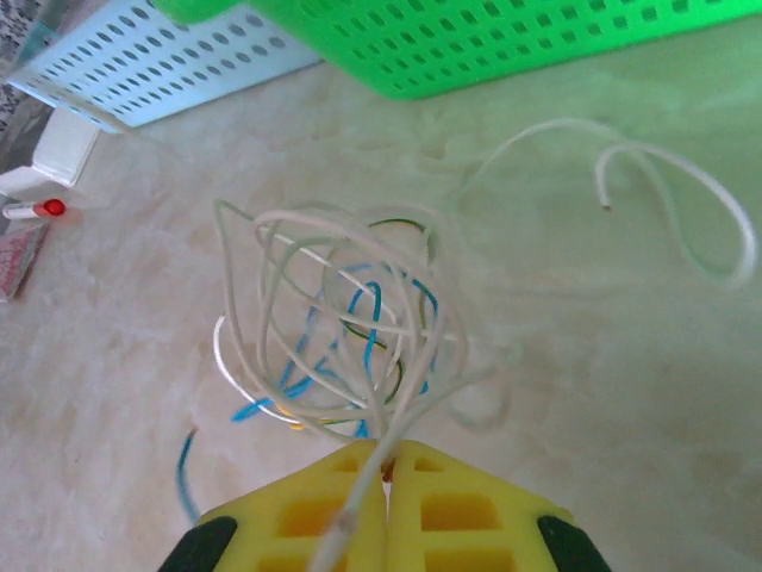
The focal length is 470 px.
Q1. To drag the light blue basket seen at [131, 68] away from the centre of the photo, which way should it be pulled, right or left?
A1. left

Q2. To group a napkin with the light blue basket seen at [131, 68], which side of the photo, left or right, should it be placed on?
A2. left

